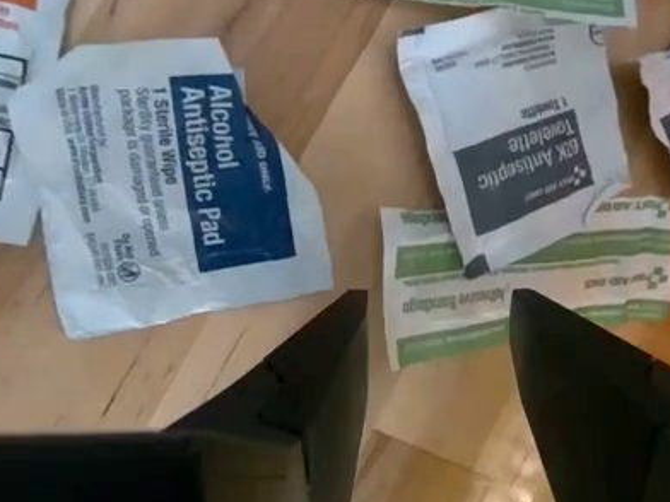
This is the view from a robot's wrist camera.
(1) would the blue-printed packet at (185, 234) be more than 8 cm across
Reply YES or NO.
Solution: NO.
